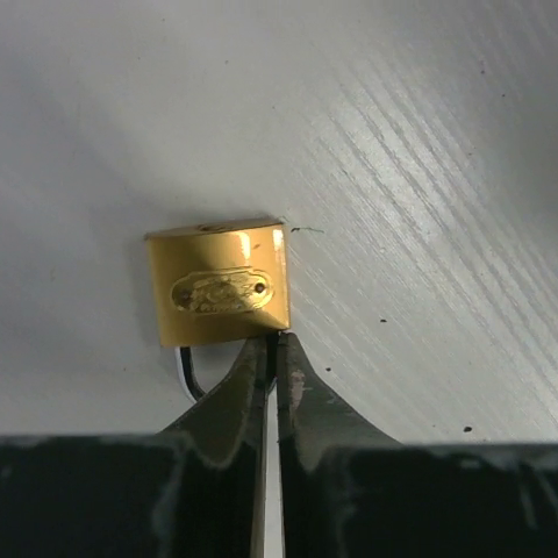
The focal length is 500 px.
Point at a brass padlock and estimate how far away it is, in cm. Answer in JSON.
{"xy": [219, 260], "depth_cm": 13.1}
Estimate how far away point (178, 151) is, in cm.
13.5
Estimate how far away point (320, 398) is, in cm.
9.7
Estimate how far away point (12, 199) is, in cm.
13.5
